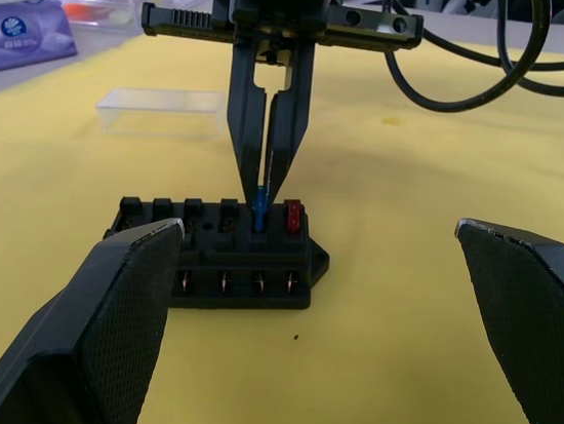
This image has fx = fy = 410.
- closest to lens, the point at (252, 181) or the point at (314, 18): the point at (314, 18)
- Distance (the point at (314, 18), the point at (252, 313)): 4.9 inches
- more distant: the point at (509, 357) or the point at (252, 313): the point at (252, 313)
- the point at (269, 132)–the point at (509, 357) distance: 5.1 inches
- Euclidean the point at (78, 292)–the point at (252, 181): 4.9 inches
